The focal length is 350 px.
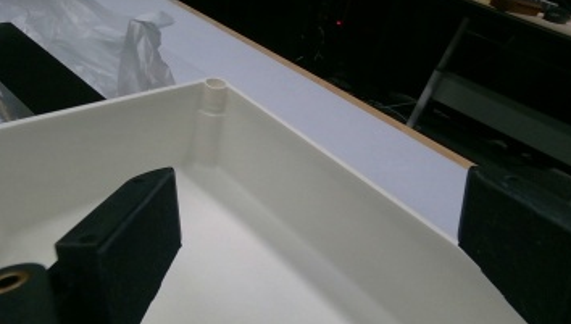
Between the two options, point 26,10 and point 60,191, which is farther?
point 26,10

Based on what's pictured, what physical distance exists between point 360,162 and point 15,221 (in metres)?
0.306

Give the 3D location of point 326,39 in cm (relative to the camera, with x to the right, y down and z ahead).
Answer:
(25.1, -74.7, 212.6)

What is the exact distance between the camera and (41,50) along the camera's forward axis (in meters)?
0.305

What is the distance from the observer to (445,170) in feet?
1.377

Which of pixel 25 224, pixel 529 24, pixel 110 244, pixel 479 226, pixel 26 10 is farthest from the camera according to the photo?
pixel 529 24

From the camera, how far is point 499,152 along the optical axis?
1990 mm

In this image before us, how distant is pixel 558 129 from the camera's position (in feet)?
4.931

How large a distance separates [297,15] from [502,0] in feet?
3.383

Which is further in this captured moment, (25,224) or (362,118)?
(362,118)

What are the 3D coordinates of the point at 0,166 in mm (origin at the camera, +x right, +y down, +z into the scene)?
(-160, 3, 197)

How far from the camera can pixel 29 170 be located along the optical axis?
0.210m

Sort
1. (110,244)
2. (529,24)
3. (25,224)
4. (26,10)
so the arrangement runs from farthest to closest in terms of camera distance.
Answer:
(529,24) > (26,10) > (25,224) > (110,244)

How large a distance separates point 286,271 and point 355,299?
5.3 centimetres

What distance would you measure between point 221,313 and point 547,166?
2.357 m

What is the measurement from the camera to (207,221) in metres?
0.273

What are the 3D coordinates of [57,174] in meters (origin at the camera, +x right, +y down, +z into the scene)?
(-0.147, 0.008, 0.226)

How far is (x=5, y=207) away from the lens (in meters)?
0.211

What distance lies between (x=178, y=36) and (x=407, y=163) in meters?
0.374

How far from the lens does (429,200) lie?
0.365 metres

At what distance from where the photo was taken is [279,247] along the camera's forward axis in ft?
0.884

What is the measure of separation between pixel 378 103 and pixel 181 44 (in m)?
1.816
